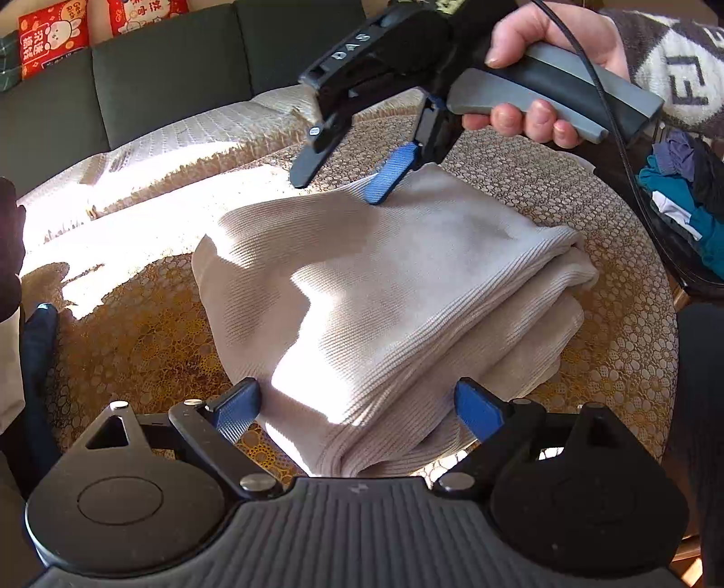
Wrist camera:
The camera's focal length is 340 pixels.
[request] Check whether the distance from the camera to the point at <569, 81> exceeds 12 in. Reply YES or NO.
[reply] NO
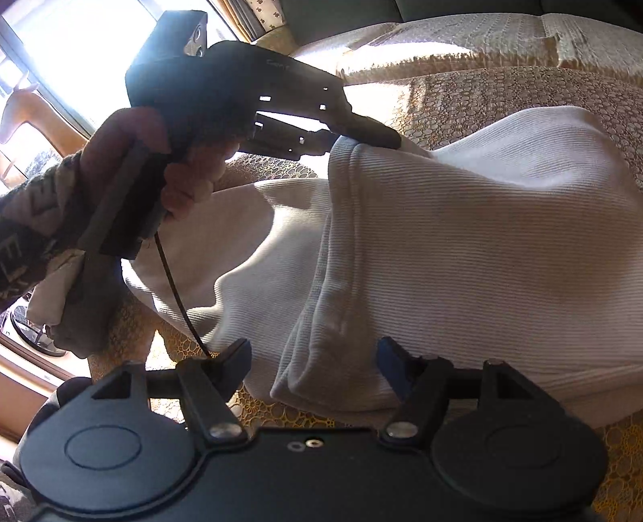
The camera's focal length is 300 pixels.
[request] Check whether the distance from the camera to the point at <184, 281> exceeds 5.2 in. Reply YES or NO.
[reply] YES
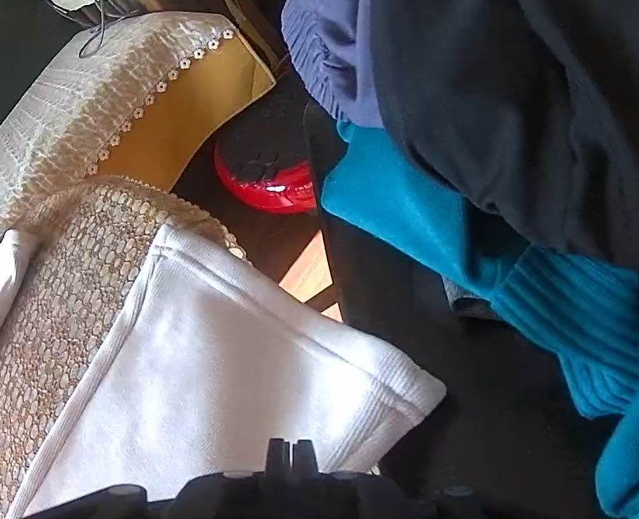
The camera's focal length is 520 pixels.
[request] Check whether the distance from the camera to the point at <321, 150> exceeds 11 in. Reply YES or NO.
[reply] YES
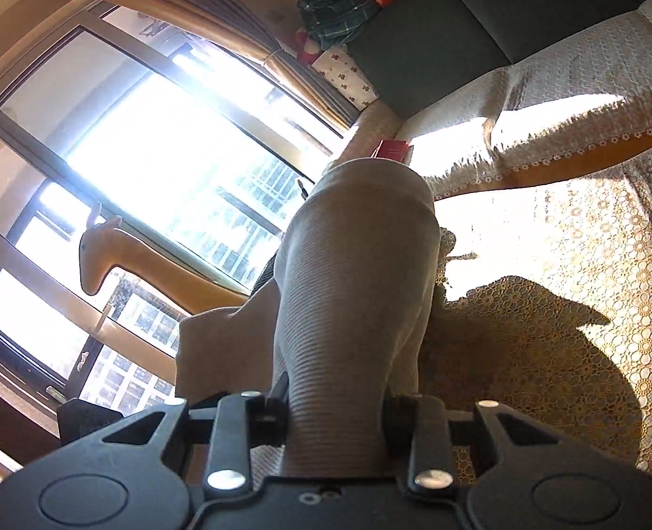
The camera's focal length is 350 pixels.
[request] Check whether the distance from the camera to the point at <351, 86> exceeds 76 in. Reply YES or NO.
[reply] NO
